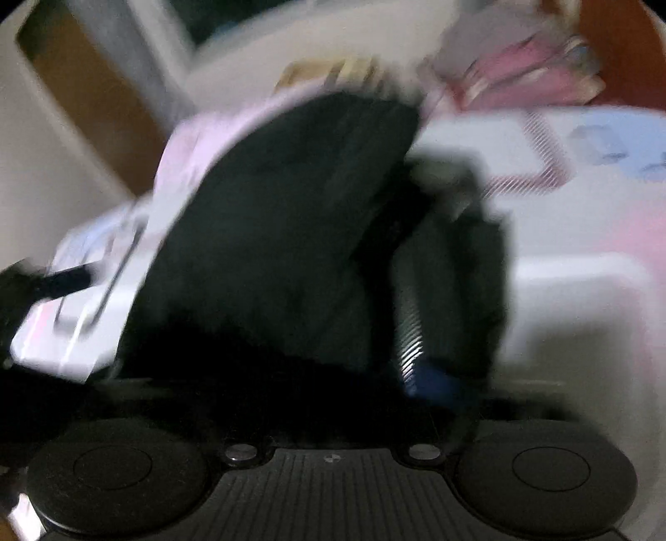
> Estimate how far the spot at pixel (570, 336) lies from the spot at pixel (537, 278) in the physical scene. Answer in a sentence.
The straight-line distance between the spot at pixel (537, 278) and the spot at pixel (570, 336) is 0.062 meters.
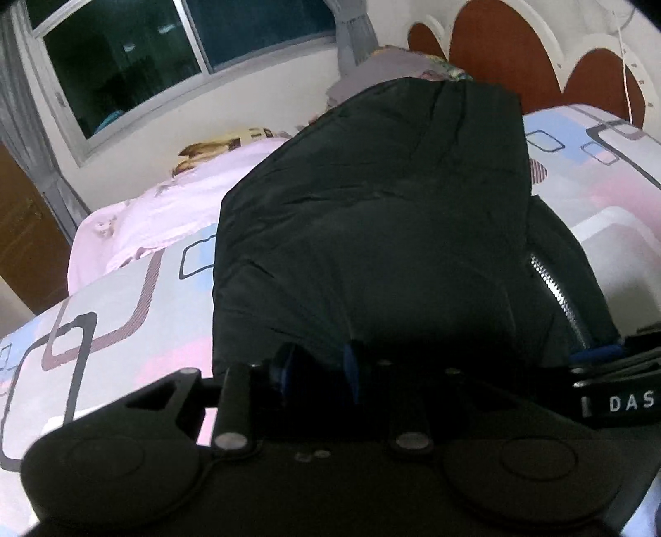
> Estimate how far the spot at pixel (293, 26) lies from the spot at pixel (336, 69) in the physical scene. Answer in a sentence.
The straight-line distance between the spot at pixel (336, 69) and the spot at pixel (293, 26) is 0.363 meters.
